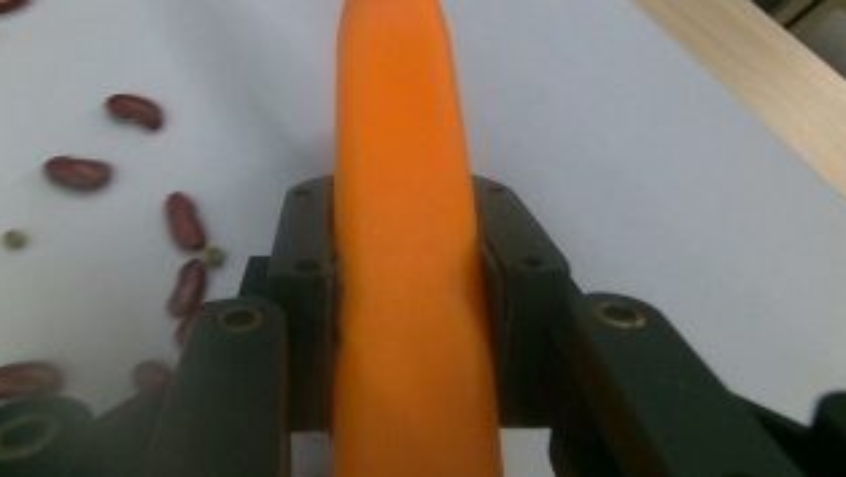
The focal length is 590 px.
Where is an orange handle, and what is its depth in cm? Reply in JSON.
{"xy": [413, 392], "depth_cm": 7.5}
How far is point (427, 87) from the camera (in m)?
0.090
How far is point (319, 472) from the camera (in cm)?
12.9
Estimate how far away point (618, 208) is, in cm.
18.4
